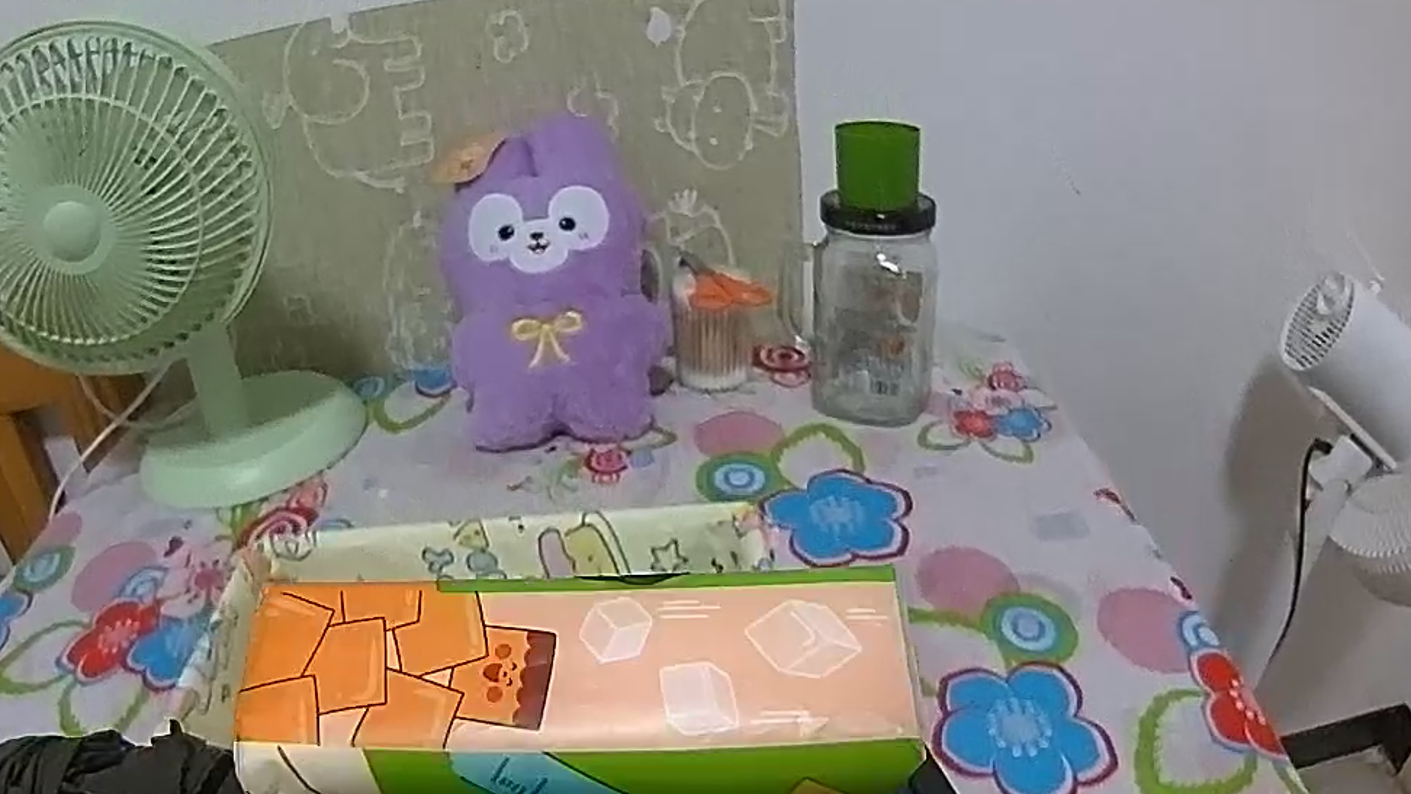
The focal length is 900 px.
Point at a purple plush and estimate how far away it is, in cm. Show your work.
Pixel: (558, 341)
Edge pixels: (451, 291), (639, 273)
Span in the image = √((639 - 451)² + (291 - 273)²) = 189 px
True span ≈ 12.2 cm
Depth = focal length · true span / span in the image = 900 · 12.2 / 189 = 58.1 cm
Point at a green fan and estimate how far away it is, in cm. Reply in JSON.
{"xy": [97, 158], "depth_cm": 39.6}
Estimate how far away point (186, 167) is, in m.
0.412
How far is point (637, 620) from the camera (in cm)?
8.9
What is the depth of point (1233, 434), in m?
0.695
